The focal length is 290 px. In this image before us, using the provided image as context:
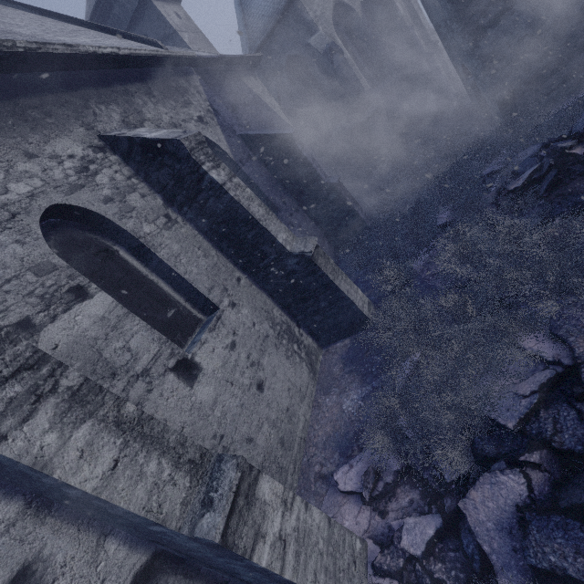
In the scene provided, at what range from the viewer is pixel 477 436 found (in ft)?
10.6

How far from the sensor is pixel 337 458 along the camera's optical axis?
4.57 metres

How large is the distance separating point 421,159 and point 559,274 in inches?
339

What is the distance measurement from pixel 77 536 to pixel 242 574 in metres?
1.62

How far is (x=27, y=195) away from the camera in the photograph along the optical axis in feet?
12.2

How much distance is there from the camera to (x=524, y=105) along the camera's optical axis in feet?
24.8

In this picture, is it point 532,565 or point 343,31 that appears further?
point 343,31

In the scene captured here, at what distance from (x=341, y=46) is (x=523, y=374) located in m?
14.7

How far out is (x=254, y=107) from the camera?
11328 mm

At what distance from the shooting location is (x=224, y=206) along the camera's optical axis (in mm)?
5238

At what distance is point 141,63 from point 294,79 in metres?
9.45

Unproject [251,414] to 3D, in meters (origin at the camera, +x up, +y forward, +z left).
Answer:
(-1.97, 4.70, 0.65)

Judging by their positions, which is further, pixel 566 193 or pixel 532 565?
pixel 566 193

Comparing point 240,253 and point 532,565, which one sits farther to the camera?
point 240,253

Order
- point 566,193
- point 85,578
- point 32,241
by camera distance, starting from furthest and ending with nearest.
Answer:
1. point 566,193
2. point 32,241
3. point 85,578

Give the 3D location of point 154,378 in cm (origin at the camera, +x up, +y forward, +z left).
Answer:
(-114, 386, 182)

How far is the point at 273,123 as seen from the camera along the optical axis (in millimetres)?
12062

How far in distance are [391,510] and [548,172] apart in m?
5.69

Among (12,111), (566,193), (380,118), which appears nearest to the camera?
(12,111)

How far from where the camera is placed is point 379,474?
12.5 feet

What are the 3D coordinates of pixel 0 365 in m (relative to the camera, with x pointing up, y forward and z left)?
(-0.50, 1.99, 1.99)

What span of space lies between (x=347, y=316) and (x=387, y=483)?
124 inches

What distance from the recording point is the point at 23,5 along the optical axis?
8.13 m
